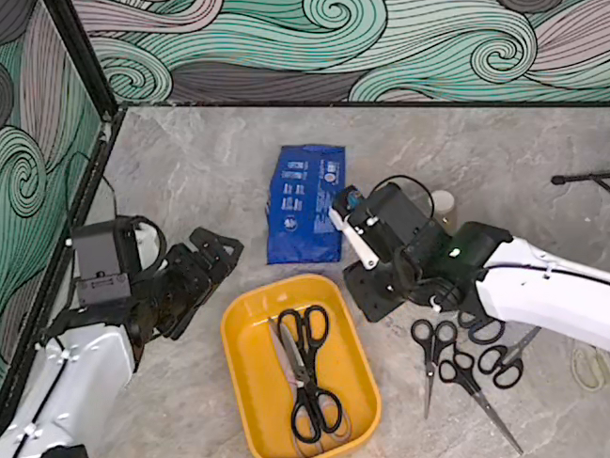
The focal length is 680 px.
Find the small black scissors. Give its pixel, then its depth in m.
(506, 364), 0.923 m
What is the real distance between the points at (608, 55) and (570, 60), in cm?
6.5
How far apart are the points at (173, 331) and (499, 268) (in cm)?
42.3
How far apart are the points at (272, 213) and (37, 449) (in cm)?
61.9
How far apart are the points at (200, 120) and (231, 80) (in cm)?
9.4
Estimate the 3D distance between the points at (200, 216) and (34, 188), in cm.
25.0
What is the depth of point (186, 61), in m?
1.194
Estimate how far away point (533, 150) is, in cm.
116.9
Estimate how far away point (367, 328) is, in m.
0.962
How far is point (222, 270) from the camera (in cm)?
79.2
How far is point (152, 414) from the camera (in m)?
0.881
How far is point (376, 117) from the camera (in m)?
1.227
